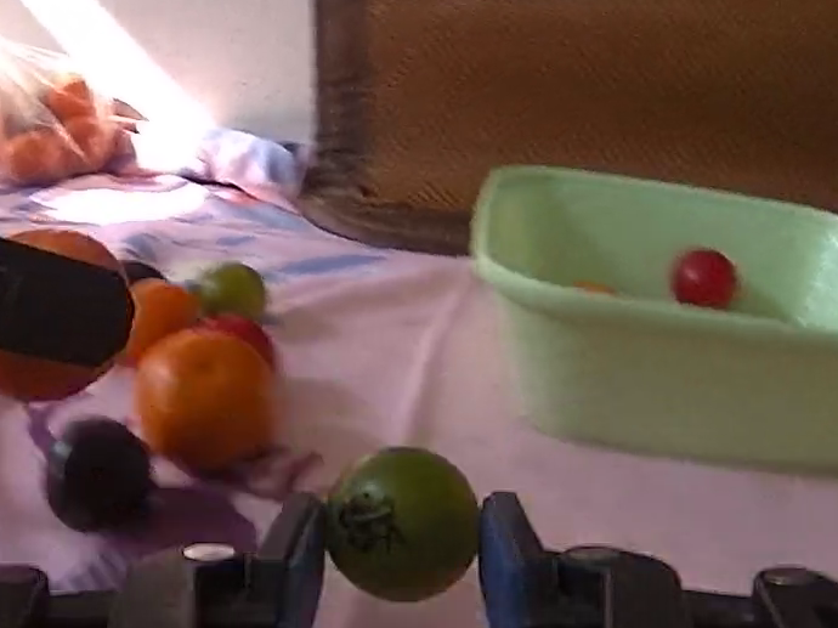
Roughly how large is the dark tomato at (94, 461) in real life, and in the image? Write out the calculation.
Actual size: about 3.0 cm
Edge pixels: (87, 418), (108, 533)
Apparent size = sqrt((108 - 87)^2 + (533 - 418)^2) = 117 px
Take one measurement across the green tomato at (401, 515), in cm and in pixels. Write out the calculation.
Actual size: about 2.3 cm
Edge pixels: (399, 601), (404, 447)
Apparent size = sqrt((404 - 399)^2 + (601 - 447)^2) = 154 px
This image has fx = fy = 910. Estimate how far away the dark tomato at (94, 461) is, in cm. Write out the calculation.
Distance = focal length * actual size / apparent size = 910 * 3.0 / 117 = 23.3 cm
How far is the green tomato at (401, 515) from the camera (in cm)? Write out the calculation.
Distance = focal length * actual size / apparent size = 910 * 2.3 / 154 = 13.6 cm
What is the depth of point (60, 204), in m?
0.462
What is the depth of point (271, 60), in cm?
54.9
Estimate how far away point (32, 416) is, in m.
0.265
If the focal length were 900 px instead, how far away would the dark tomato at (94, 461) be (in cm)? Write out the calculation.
Distance = focal length * actual size / apparent size = 900 * 3.0 / 117 = 23.1 cm
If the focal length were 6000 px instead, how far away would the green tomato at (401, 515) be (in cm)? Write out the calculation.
Distance = focal length * actual size / apparent size = 6000 * 2.3 / 154 = 89.6 cm
